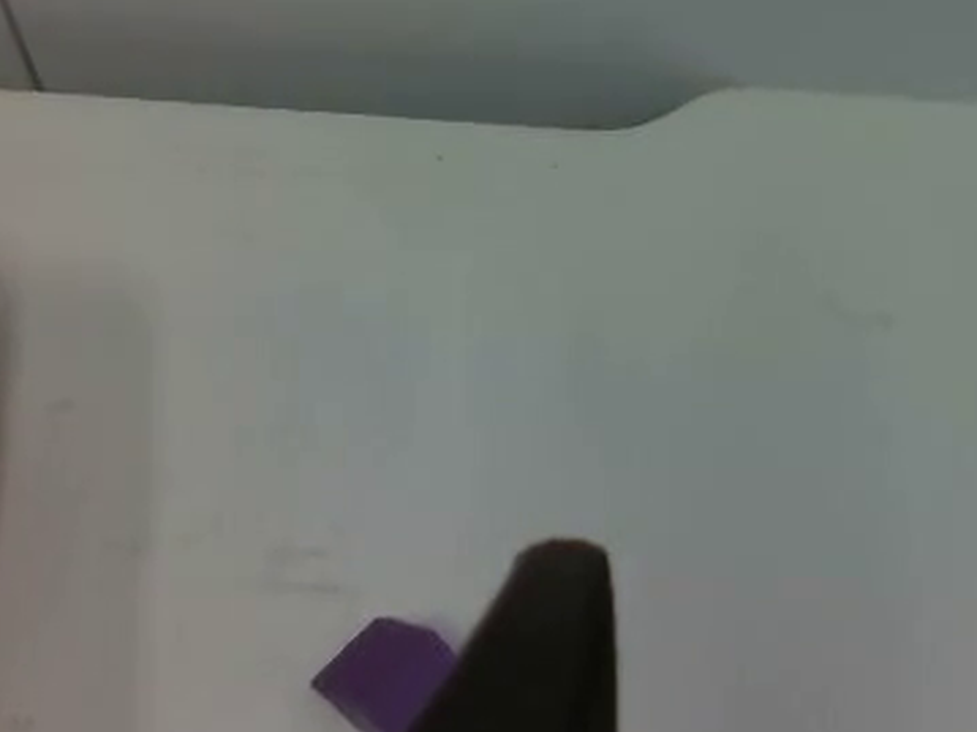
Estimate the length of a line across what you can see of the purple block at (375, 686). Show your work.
True size ≈ 3.6 cm
Endpoints: (346, 719), (428, 628)
Apparent size = sqrt((428 - 346)^2 + (719 - 628)^2) = 122 px
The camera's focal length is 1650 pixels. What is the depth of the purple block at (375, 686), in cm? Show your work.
Distance = focal length * true size / apparent size = 1650 * 3.6 / 122 = 48.7 cm
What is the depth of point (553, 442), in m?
0.57
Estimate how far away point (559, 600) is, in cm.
10.2
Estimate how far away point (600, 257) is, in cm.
62.6
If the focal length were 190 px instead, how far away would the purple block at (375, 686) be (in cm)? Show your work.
Distance = focal length * true size / apparent size = 190 * 3.6 / 122 = 5.6 cm
